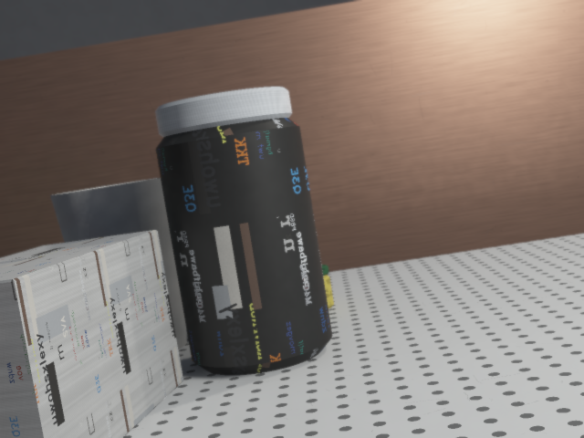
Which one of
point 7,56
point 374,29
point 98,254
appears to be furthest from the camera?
point 7,56

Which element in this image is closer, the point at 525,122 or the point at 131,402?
the point at 131,402

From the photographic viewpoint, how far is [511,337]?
0.370 meters

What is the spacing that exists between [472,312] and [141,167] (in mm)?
584

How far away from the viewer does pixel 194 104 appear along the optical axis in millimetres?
364

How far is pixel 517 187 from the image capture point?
92.3 cm

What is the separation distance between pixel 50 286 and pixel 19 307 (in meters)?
0.021

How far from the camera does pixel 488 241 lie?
3.048ft

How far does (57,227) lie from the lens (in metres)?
0.942

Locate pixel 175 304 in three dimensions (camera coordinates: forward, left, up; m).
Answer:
(0.451, 0.066, -0.049)

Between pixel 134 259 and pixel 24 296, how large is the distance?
90 mm

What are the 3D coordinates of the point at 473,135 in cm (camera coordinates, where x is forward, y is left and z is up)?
(91.9, -21.1, 9.7)

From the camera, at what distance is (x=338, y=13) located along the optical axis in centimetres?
91.1

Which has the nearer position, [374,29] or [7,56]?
[374,29]

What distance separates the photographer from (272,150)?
0.369 meters

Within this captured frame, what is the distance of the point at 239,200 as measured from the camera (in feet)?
1.193

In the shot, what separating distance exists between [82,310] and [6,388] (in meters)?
0.044

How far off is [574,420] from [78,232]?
0.906ft

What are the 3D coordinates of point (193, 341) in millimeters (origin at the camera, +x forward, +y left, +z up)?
(387, 48, -60)

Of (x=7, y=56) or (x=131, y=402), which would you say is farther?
(x=7, y=56)

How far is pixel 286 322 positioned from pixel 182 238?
0.209 feet

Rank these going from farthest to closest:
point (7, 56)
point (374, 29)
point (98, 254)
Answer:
point (7, 56) → point (374, 29) → point (98, 254)

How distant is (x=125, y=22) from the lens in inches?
130.58
